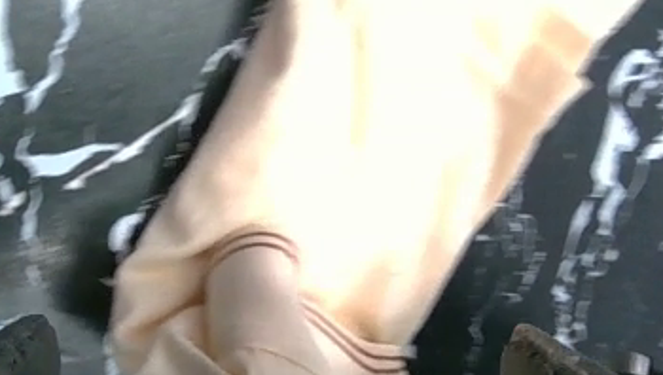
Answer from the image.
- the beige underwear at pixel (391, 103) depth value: 8.2 in
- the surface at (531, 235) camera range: 11.0 in
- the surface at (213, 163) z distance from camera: 7.3 in
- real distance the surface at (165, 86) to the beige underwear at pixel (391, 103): 2.2 in
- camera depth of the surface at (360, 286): 8.5 in
